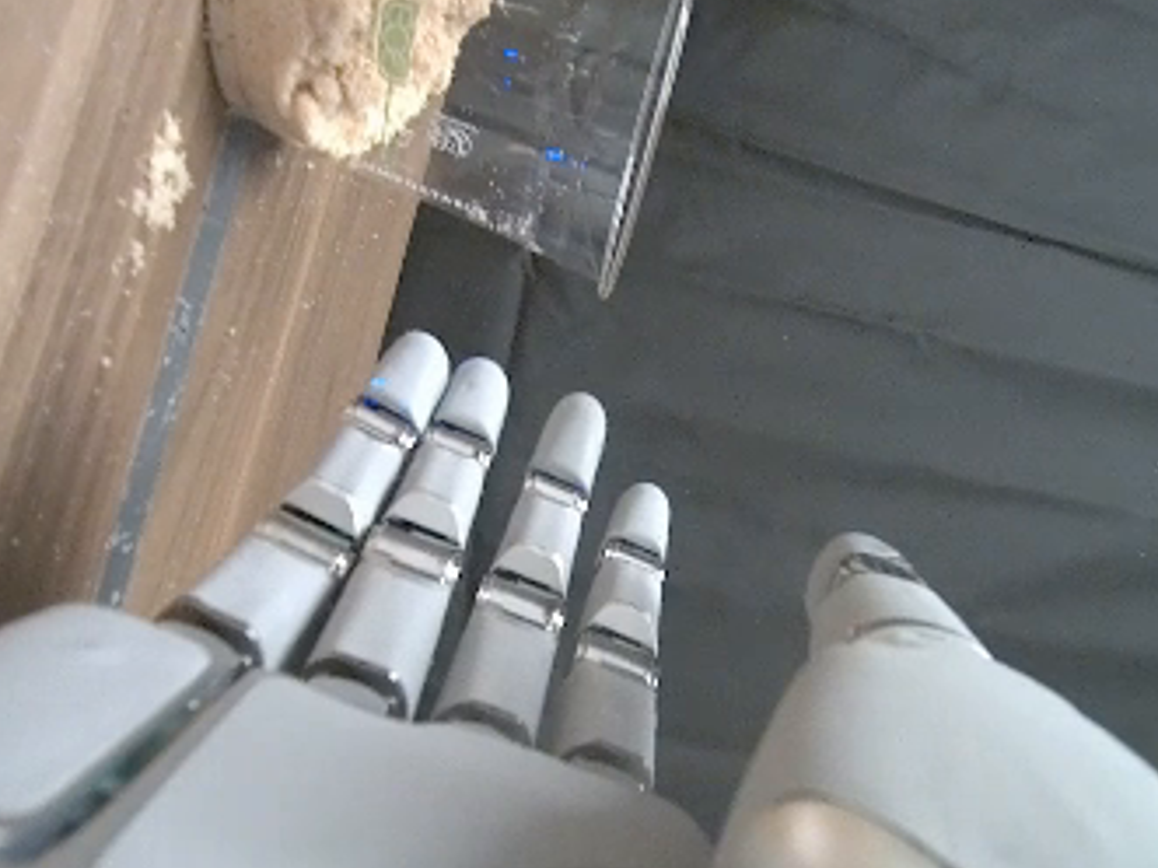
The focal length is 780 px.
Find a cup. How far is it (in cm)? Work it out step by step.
Pixel: (446, 40)
Edge pixels: (212, 21), (660, 121)
Size in pixels = √((660 − 212)² + (121 − 21)²) = 459 px
Actual size ≈ 12.2 cm
Distance from the camera = focal length × actual size / size in pixels = 780 × 12.2 / 459 = 20.7 cm
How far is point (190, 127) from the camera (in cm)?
21.4
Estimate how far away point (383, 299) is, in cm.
49.1
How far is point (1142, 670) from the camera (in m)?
0.575
